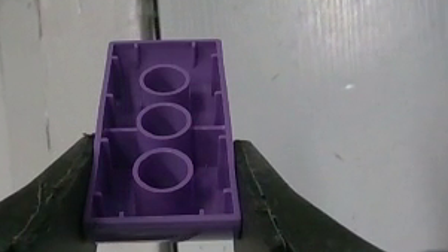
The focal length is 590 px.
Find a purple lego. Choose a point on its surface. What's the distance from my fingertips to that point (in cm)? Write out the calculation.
Where the fingertips would meet: pixel (166, 151), depth ≈ 14.9 cm
Purple lego: pixel (164, 157), depth ≈ 12.7 cm
Forward = object depth - fingertip depth = 12.7 - 14.9 = -2.2 cm
Right of the fingertips ≈ 0.0 cm
Down from the fingertips ≈ -0.2 cm
Total distance = √(forward² + right² + down²) = √((-2.2)² + 0.0² + (-0.2)²) = 2.2 cm
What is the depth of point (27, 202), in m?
0.101
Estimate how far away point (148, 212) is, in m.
0.122
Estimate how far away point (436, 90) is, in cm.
30.5
